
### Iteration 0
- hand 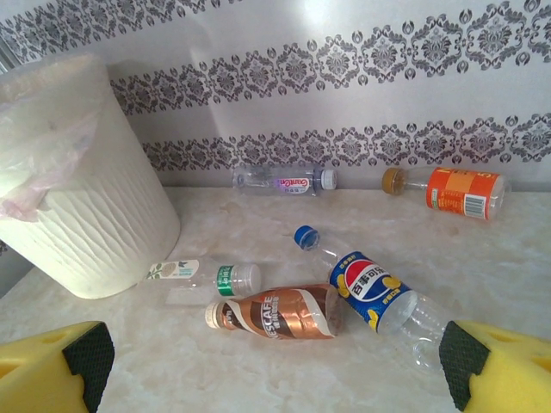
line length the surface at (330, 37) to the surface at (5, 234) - 49 cm.
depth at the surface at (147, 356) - 43 cm.

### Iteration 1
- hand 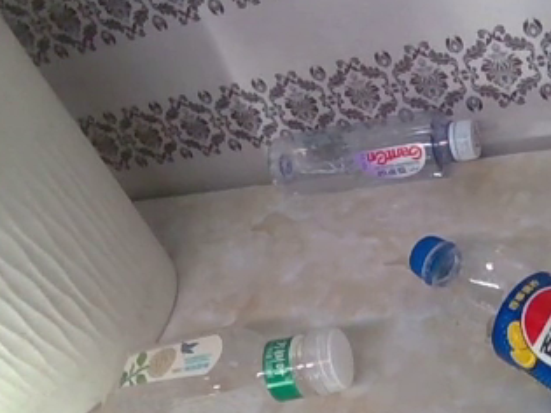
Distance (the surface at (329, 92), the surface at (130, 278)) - 22 cm.
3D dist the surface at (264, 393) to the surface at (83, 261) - 16 cm.
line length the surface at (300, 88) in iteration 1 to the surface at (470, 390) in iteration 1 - 31 cm.
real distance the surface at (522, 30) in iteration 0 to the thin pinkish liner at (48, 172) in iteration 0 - 54 cm.
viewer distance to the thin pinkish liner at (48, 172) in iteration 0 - 37 cm.
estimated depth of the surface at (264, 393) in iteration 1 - 48 cm.
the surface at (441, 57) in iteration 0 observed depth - 40 cm.
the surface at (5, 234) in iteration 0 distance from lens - 44 cm.
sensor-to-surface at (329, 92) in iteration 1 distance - 59 cm.
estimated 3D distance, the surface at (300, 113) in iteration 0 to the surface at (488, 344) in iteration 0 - 48 cm.
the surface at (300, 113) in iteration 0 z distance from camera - 52 cm.
